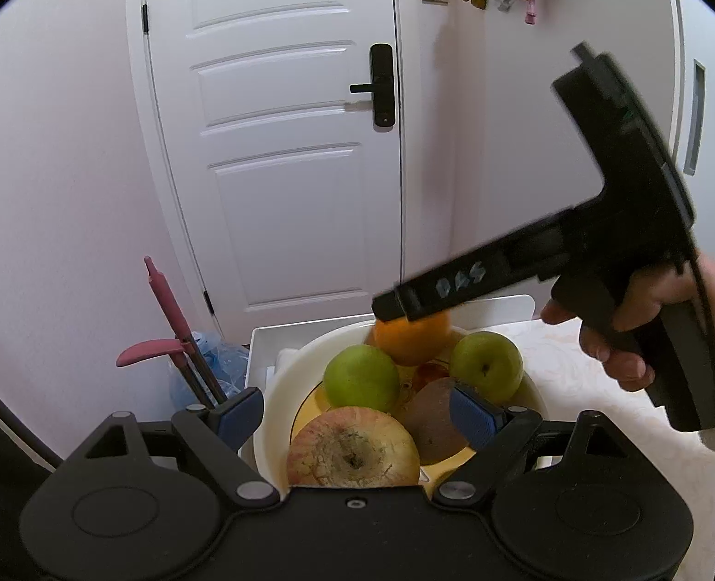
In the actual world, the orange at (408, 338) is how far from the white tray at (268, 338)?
Approximately 123 mm.

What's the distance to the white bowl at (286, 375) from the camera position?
Approximately 248 mm.

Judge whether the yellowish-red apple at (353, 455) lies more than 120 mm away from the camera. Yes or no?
Yes.

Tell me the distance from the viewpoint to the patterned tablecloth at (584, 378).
Approximately 264 mm.

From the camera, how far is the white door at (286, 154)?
Approximately 1026 mm.

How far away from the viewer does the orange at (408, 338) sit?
Approximately 238 mm.

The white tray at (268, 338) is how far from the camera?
Approximately 288 mm.

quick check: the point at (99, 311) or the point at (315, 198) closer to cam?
The point at (99, 311).

